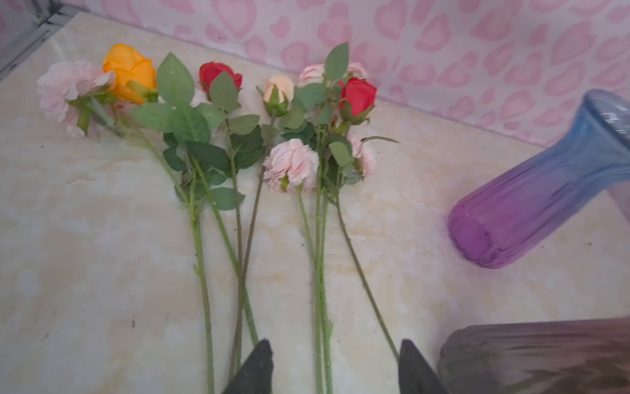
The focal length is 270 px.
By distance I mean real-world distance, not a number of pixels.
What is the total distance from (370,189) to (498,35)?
37.1cm

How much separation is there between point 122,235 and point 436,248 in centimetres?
38.4

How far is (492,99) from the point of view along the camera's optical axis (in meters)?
0.570

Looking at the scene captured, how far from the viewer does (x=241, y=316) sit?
0.270 m

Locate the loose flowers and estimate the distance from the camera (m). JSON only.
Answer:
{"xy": [291, 164], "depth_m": 0.337}

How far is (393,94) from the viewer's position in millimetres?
575

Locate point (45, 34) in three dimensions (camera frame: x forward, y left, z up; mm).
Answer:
(427, 393, 223)

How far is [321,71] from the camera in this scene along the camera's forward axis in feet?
1.433

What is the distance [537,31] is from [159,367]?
0.716 meters

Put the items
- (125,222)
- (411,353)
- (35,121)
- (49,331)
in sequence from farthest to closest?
(35,121), (125,222), (49,331), (411,353)

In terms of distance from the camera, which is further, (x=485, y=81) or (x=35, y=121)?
(x=485, y=81)

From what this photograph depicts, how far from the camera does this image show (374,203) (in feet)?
1.296

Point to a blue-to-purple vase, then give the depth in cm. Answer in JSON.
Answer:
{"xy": [562, 193], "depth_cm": 27.1}

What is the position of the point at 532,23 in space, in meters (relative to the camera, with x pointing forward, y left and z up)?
(0.458, -0.388, 0.288)

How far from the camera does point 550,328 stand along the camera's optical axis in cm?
20.3

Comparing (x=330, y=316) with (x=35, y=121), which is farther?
(x=35, y=121)

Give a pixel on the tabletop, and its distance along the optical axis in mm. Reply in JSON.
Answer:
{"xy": [62, 252], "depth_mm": 269}

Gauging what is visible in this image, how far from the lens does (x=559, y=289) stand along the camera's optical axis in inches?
15.58

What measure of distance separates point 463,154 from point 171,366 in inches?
21.66

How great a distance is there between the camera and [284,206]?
35.4 cm
